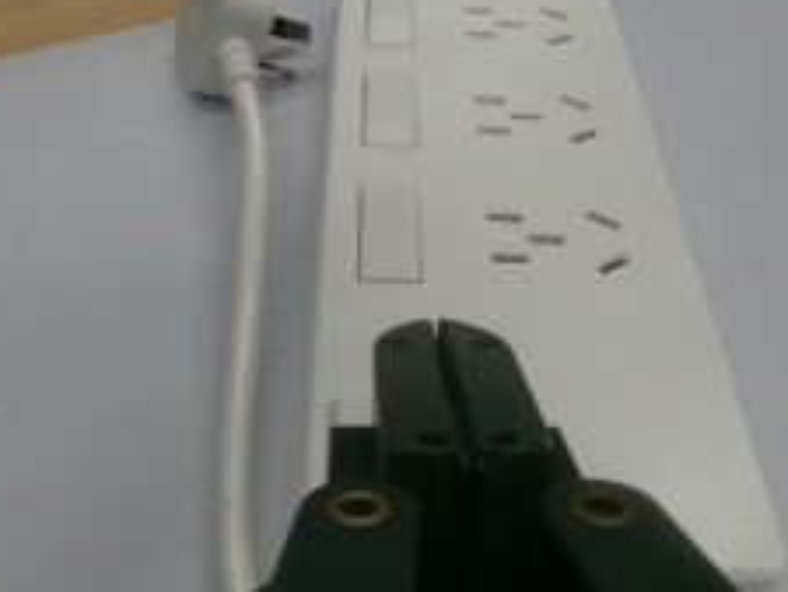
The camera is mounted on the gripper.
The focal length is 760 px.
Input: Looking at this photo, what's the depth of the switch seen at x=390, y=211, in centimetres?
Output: Estimated at 17.6 centimetres.
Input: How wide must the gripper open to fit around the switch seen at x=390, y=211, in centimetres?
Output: It's about 1.4 centimetres across.
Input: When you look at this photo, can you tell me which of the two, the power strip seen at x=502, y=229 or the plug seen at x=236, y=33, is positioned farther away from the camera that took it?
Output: Looks like the plug.
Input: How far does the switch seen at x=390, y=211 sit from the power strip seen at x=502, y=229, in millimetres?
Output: About 26 millimetres.
